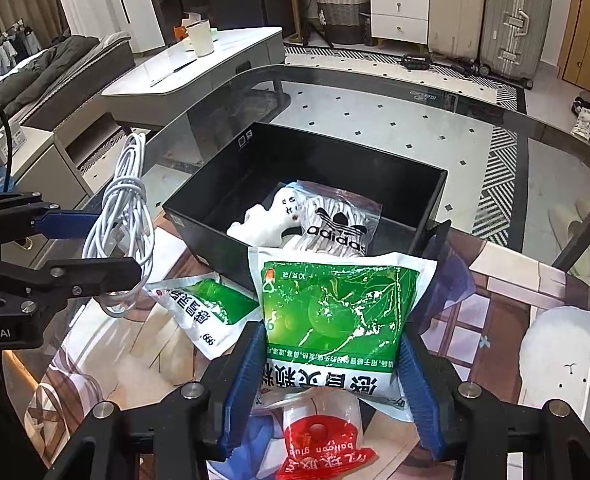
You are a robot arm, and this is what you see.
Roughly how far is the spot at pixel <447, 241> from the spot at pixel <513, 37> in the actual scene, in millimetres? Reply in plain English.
The distance separating the spot at pixel <447, 241> and the spot at pixel <513, 37> is roughly 1619 millimetres.
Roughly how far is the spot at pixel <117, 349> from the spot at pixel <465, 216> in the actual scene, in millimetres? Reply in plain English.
The distance separating the spot at pixel <117, 349> and the spot at pixel <465, 216> is roughly 801 millimetres.
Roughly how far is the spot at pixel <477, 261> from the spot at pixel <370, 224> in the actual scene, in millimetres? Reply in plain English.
The distance separating the spot at pixel <477, 261> and the spot at pixel <370, 224> is roughly 98 millimetres.
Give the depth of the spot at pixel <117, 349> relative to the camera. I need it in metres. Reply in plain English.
Seen from the camera, the spot at pixel <117, 349> lies at a depth of 0.236 metres.
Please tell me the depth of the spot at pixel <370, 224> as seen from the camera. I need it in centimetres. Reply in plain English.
The range from the camera to the spot at pixel <370, 224> is 26.1 centimetres.
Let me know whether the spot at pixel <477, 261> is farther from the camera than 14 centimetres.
yes
